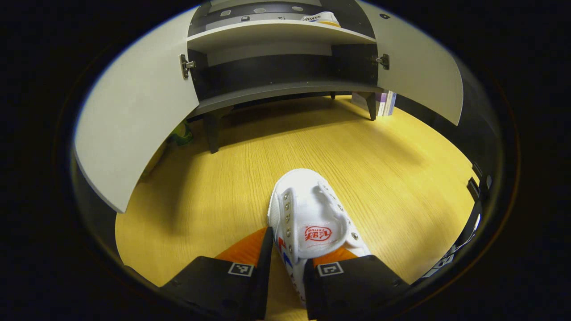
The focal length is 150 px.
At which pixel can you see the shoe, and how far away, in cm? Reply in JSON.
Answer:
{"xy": [308, 214], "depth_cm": 13.1}

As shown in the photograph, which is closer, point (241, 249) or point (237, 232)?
point (241, 249)

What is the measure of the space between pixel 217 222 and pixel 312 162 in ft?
0.65

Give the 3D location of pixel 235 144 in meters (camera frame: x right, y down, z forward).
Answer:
(-0.119, -0.048, 0.321)

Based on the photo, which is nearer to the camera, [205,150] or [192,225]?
[192,225]

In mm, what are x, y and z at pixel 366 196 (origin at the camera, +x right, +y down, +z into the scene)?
(125, 61, 188)

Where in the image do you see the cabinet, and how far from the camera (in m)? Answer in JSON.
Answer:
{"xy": [285, 84], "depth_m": 0.271}

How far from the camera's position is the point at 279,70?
1.371ft

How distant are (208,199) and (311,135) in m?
0.26

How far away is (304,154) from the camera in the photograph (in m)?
0.28

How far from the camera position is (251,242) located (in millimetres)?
107

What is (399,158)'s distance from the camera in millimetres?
245

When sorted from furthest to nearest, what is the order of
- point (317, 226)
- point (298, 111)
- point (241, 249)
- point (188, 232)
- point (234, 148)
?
point (298, 111) → point (234, 148) → point (188, 232) → point (317, 226) → point (241, 249)

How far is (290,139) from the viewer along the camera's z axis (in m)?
0.32

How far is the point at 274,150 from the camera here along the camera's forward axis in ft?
0.96

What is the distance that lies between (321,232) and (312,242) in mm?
14

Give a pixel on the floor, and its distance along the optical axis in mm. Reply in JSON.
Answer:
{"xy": [357, 156], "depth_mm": 259}

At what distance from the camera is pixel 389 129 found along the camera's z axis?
34.0 centimetres

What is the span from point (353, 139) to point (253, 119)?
294 mm

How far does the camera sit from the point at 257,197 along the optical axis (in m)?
0.21
